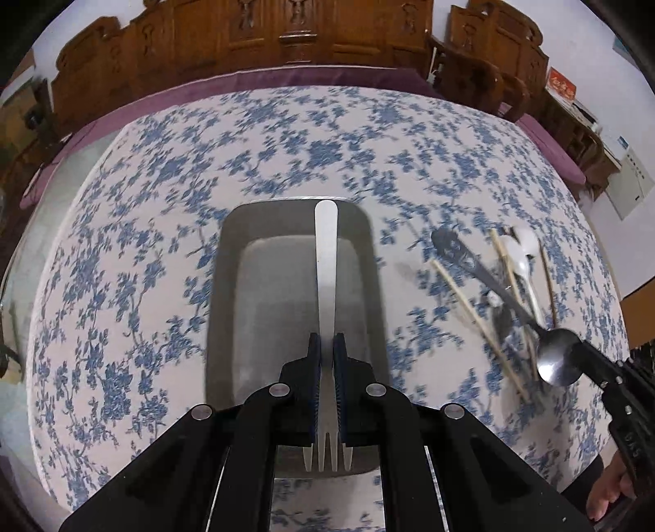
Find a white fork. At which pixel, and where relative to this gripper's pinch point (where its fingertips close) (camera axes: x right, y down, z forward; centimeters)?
(326, 262), offset (0.0, -4.3, 0.2)

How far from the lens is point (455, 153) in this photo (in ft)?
1.13

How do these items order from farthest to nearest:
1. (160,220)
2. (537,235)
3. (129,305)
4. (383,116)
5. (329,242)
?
(383,116)
(537,235)
(160,220)
(129,305)
(329,242)

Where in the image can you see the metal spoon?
(556, 360)

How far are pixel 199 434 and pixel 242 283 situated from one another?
178 mm

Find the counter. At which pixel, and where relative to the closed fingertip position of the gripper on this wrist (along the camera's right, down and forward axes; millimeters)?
[286, 163], offset (-52, -184, 171)

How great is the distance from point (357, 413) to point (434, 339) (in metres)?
0.17

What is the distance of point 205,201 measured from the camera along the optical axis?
27.0cm

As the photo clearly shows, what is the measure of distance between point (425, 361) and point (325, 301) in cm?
13.1

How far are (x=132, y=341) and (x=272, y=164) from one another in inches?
10.59

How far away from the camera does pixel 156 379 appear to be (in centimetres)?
18.1

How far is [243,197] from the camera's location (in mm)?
273

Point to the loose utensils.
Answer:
[503,286]

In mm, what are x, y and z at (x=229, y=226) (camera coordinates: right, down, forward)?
(-83, -44, 199)

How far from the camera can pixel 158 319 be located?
0.673 feet

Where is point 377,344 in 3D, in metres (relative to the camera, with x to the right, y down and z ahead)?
(0.040, 0.053, 0.194)

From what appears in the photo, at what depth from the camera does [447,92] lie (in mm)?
675

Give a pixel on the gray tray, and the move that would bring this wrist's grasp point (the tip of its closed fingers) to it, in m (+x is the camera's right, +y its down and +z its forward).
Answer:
[223,286], offset (-0.083, -0.028, 0.060)

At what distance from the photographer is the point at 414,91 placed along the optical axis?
701mm

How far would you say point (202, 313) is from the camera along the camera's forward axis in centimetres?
21.1

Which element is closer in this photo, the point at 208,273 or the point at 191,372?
the point at 191,372

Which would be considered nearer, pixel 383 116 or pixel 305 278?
pixel 305 278
